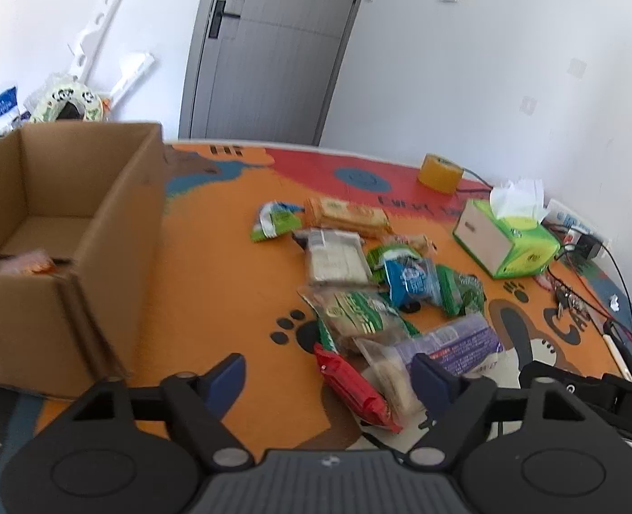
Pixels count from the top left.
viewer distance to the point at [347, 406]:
193 mm
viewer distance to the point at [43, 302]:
97 mm
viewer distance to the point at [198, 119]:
1687 mm
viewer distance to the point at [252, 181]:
421 mm
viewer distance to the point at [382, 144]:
1413 mm
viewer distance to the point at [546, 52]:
640 mm
